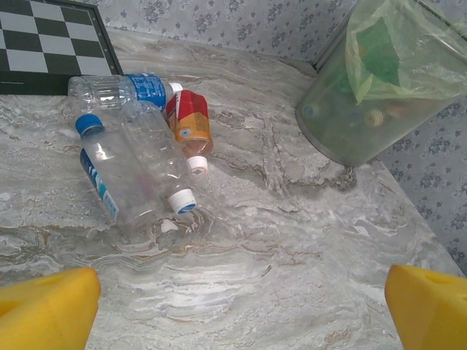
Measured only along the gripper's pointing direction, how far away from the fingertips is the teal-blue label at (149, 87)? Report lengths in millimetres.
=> 354 mm
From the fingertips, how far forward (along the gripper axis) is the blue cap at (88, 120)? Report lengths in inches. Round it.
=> 11 in
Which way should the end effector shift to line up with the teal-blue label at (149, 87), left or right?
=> Left
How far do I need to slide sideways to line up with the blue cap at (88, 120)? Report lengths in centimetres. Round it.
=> Left: 19 cm
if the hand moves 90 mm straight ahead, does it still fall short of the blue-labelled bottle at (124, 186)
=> Yes
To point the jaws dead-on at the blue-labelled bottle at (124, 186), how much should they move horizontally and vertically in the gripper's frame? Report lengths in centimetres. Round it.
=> Left: 13 cm / down: 8 cm
